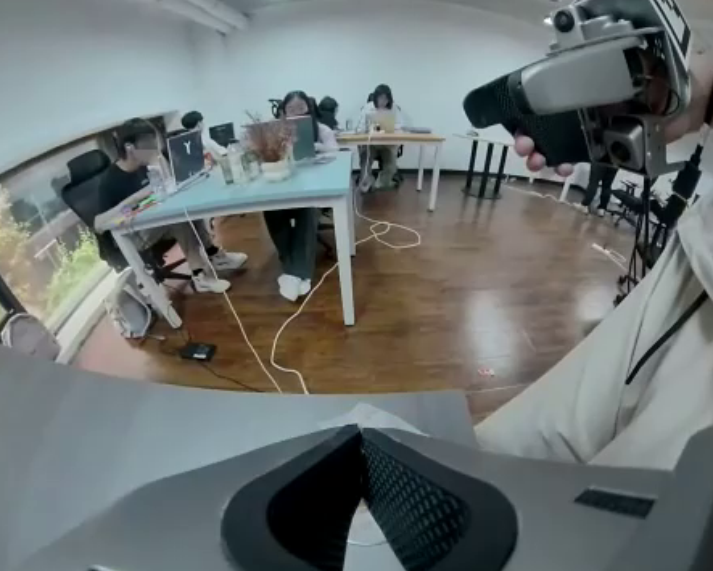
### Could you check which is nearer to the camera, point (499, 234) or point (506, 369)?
Point (506, 369).

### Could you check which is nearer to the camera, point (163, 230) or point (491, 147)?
Point (163, 230).

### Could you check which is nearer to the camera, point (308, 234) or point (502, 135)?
Point (308, 234).

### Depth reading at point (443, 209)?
2.36 metres.

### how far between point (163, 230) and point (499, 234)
2.51 metres.

